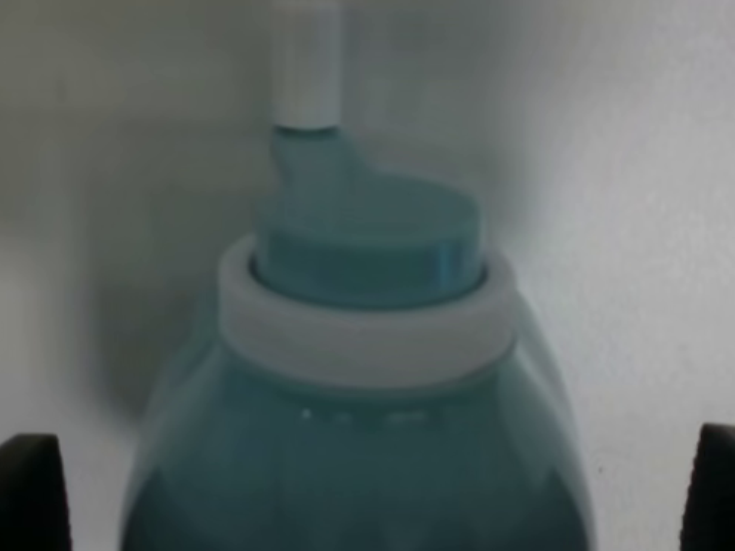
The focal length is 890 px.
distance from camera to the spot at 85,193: 0.160 m
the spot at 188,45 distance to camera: 0.149 m
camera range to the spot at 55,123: 0.155 m
